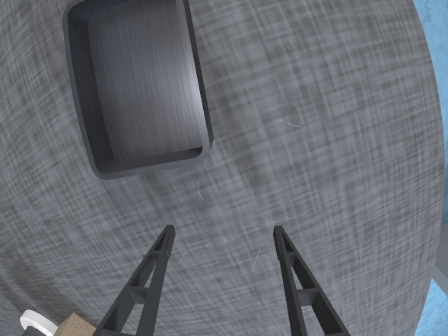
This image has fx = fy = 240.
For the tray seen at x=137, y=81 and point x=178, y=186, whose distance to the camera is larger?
point x=178, y=186
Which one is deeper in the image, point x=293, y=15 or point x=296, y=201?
point x=296, y=201
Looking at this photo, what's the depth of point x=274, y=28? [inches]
5.1
